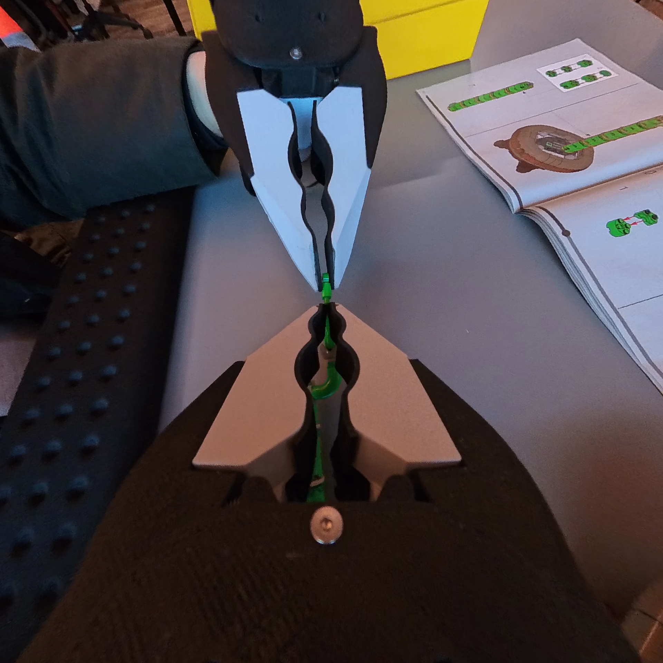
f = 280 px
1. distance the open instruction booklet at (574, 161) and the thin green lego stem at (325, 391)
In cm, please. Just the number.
26.3
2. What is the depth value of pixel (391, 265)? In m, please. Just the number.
0.209
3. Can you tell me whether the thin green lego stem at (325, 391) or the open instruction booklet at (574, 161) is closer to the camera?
thin green lego stem
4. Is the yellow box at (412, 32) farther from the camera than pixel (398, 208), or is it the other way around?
yellow box at (412, 32)
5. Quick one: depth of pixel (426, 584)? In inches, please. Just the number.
1.7
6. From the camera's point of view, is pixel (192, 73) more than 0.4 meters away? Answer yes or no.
No
